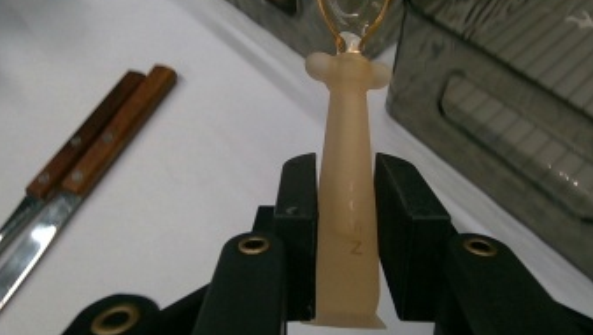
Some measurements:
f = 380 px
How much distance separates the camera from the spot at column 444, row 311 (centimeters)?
6.8 cm
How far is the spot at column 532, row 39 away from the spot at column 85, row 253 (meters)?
0.303 m
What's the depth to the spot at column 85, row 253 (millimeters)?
202 mm
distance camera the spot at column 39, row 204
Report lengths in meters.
0.213 m
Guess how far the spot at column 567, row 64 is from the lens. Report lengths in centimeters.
23.5 cm
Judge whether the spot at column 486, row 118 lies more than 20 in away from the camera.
No
